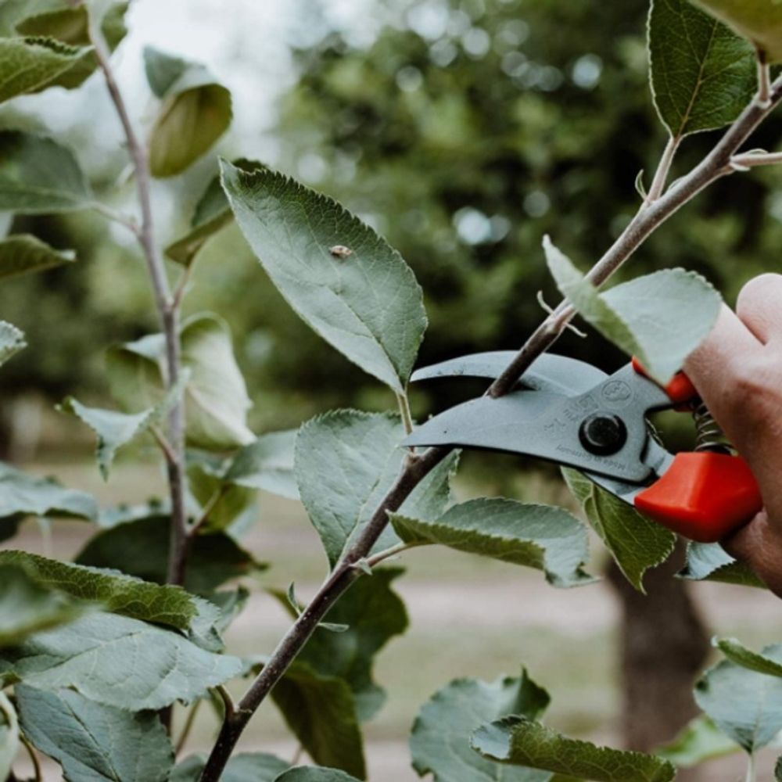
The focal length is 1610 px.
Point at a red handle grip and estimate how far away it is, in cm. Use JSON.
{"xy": [702, 496], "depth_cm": 50.0}
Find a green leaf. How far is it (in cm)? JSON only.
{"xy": [329, 280], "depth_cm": 49.7}
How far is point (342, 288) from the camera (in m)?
0.499
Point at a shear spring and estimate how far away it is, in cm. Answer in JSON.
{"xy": [708, 432], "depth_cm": 53.1}
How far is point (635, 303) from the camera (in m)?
0.429
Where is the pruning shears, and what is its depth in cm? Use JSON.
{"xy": [602, 439], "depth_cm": 52.3}
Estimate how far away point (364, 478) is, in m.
0.526
